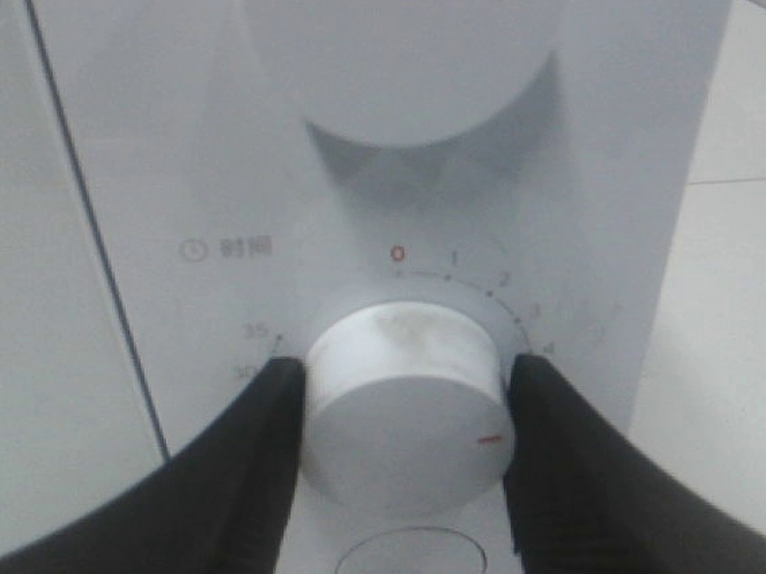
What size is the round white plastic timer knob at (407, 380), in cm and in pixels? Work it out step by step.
True span ≈ 3.7 cm
Opposite edges: (407, 301), (407, 516)
Span in pixels = 516 - 301 = 215 px
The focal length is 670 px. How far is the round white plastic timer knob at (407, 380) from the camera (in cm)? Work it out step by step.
Depth = focal length * true span / span in pixels = 670 * 3.7 / 215 = 11.5 cm
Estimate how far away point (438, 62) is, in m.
0.08
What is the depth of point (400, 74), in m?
0.08
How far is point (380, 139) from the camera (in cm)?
8.1
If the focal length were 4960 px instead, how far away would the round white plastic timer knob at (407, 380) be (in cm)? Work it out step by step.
Depth = focal length * true span / span in pixels = 4960 * 3.7 / 215 = 85.4 cm
